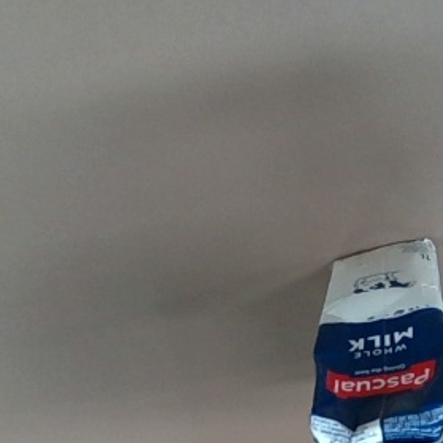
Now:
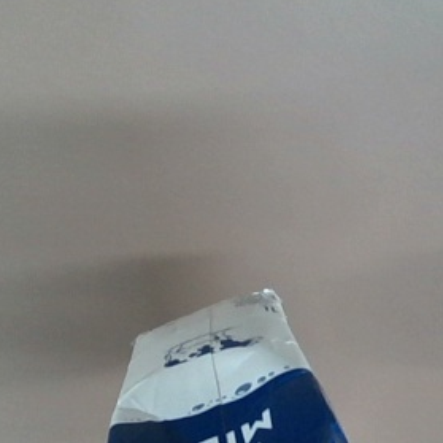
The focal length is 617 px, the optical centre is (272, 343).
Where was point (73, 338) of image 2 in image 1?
[123, 402]
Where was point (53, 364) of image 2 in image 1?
[111, 424]
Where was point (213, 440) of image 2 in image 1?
moved
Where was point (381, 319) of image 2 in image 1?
hidden
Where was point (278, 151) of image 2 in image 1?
[261, 230]
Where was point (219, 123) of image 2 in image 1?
[205, 213]
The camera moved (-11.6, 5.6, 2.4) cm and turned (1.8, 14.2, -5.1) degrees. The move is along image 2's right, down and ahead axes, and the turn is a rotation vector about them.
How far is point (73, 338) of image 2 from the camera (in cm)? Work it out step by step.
Same point in image 1: (123, 402)
Lens distortion: small
Without the rotation = (123, 402) rotated by (-1.8, -14.2, 5.1) degrees = (-60, 406)
Shift in x = -60 - 73 = -133 px
Pixels from centre = -60 - 272 = -332 px
Depth = (focal length * move right - pixels from centre * move ahead) / shift = (617 * (-11.6) - (-332) * 2.4) / (-133) = (-7157.2 - (-796.8)) / (-133) = -6360.4 / (-133) = 47.8 cm
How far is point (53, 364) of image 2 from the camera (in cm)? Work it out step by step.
Same point in image 1: (111, 424)
Lens distortion: small
Without the rotation = (111, 424) rotated by (-1.8, -14.2, 5.1) degrees = (-77, 430)
Shift in x = -77 - 53 = -130 px
Pixels from centre = -77 - 272 = -349 px
Depth = (focal length * move right - pixels from centre * move ahead) / shift = (617 * (-11.6) - (-349) * 2.4) / (-130) = (-7157.2 - (-837.6)) / (-130) = -6319.6 / (-130) = 48.6 cm
